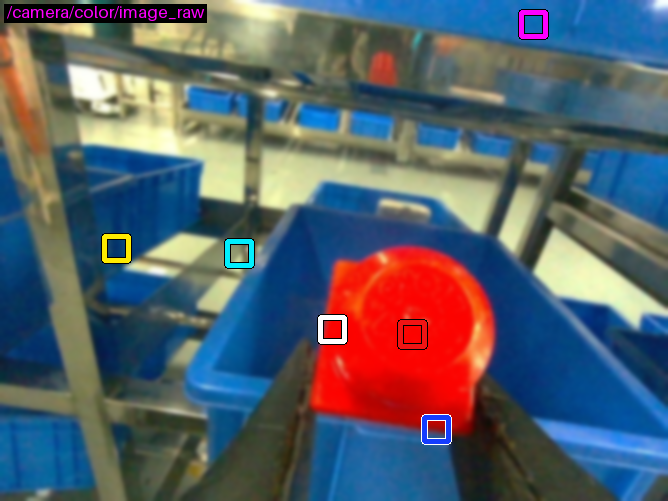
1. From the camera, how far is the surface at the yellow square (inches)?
29.3in
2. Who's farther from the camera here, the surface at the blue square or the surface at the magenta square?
the surface at the magenta square
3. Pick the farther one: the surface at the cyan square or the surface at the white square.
the surface at the cyan square
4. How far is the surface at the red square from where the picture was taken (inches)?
2.9in
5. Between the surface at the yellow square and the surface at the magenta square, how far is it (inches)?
28.3in
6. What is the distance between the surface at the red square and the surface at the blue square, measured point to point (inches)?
0.7in
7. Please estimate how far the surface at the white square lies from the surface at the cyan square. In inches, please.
39.9in
